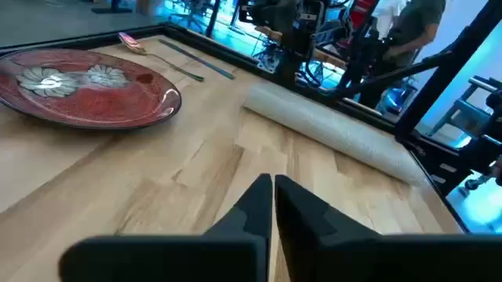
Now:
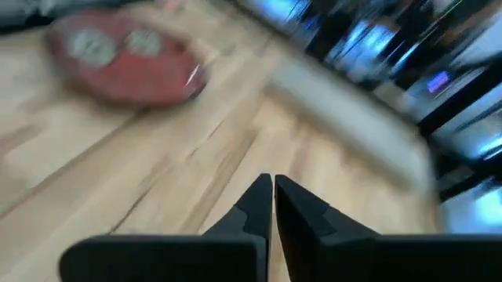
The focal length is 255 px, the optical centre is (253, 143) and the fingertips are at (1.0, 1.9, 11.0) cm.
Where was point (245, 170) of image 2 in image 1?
[239, 186]
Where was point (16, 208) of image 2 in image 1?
out of view
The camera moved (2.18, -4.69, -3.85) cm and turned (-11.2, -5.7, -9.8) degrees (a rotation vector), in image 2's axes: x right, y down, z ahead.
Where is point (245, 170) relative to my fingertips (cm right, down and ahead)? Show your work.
In image 1: (239, 186)
Lens distortion: small
With the camera's turn undone = (239, 186) rotated by (11.2, 5.7, 9.8) degrees = (262, 135)
Shift in y = 135 - 170 = -35 px
Pixels from centre = 135 - 143 = -8 px
Depth = (focal length × move down - pixels from centre × move ahead) / shift = (255 × (-4.69) - (-8) × (-3.85)) / (-35) = (-1195.95 - 30.8) / (-35) = -1226.75 / (-35) = 35.0 cm
Right of the camera = (x - centre x) × depth / focal length = (245 - 253) × 35.0 / 255 = -1.1 cm
Down from the camera = (y - centre y) × depth / focal length = (170 - 143) × 35.0 / 255 = 3.7 cm
From the fingertips = (right, down, depth) - fingertips = (-1.1, 3.7, 35.0) - (1.0, 1.9, 11.0) = (-2.1, 1.8, 24.0) cm
Between the fingers? no
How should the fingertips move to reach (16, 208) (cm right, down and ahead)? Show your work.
In image 1: out of view, so can't triangulate
Depth ≈ 23.6 cm
Right of the camera ≈ -22.2 cm
Down from the camera ≈ 6.2 cm
From the fingertips = (right, down, depth) - fingertips = (-22.2, 6.2, 23.6) - (1.0, 1.9, 11.0) = (-23.2, 4.3, 12.6) cm
Between the fingers? no
